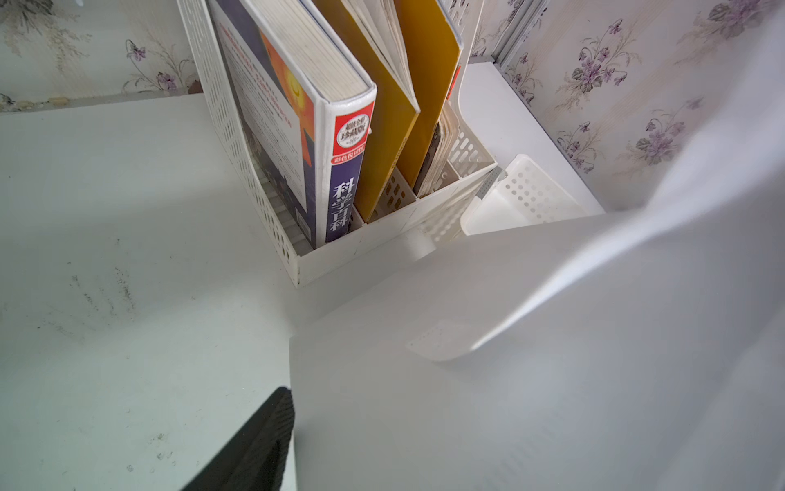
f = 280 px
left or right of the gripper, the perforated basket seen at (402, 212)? right
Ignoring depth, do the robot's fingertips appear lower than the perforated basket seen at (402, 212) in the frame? yes
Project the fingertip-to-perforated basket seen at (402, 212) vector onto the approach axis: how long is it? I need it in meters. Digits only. 0.246
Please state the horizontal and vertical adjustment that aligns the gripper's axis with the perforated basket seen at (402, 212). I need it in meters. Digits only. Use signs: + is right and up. 0.017, -0.030
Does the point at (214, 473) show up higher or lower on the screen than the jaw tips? lower
